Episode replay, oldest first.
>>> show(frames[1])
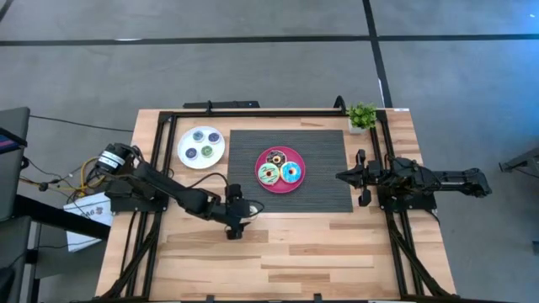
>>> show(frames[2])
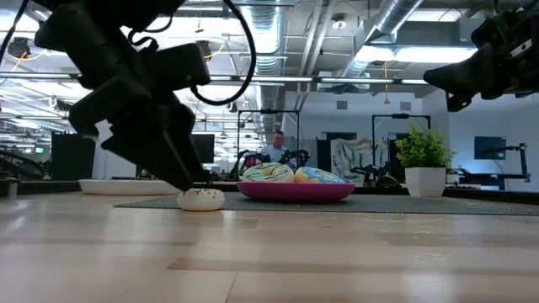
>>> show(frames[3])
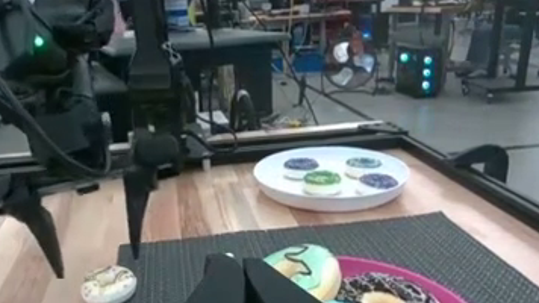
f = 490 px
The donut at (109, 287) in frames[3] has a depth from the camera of 40cm.
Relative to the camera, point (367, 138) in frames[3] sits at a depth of 83cm.
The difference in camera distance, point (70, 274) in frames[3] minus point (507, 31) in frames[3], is -367cm.
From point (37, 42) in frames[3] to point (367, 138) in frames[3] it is 57cm.
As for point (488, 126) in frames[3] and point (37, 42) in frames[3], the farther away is point (488, 126) in frames[3].
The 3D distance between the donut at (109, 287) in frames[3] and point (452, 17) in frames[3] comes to 409cm.
